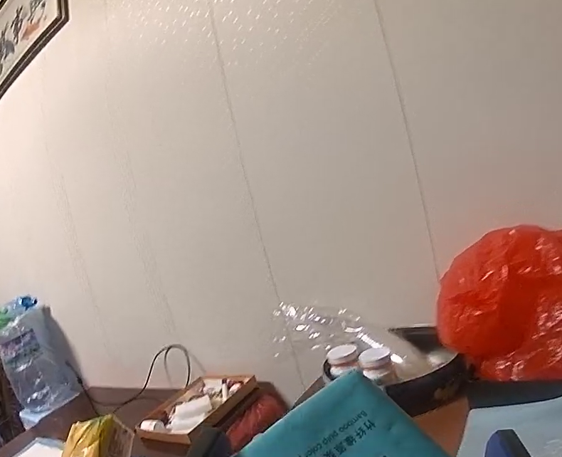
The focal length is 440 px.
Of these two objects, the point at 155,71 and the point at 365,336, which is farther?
the point at 155,71

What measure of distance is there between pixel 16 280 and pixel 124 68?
1209mm

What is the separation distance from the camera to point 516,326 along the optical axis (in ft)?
1.826

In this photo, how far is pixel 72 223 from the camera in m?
1.444

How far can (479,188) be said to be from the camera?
2.524 ft

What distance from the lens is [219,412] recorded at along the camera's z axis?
3.179 ft

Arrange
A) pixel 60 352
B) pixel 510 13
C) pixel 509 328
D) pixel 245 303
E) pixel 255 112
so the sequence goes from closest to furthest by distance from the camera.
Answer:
pixel 509 328 → pixel 510 13 → pixel 255 112 → pixel 245 303 → pixel 60 352

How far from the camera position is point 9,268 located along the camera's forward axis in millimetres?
1824

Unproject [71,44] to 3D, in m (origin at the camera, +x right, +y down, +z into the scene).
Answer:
(-0.742, -0.665, 1.313)

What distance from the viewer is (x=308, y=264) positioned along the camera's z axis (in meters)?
0.990

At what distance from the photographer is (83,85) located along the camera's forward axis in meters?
1.297

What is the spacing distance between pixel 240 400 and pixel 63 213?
0.957 metres

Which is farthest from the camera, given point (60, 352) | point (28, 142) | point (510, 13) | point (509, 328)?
point (60, 352)

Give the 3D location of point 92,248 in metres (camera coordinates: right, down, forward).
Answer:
(-0.643, 0.042, 1.401)

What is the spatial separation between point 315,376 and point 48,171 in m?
1.216

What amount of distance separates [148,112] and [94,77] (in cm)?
30.7

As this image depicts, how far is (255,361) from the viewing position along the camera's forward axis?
1.125 meters

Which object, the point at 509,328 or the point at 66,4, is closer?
the point at 509,328

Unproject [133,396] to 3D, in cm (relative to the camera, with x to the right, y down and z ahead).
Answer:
(-49.9, 51.5, 130.1)

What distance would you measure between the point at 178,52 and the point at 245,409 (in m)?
0.929

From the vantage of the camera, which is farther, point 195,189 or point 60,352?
point 60,352

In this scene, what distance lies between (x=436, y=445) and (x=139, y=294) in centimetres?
131.8

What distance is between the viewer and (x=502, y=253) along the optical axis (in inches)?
22.62
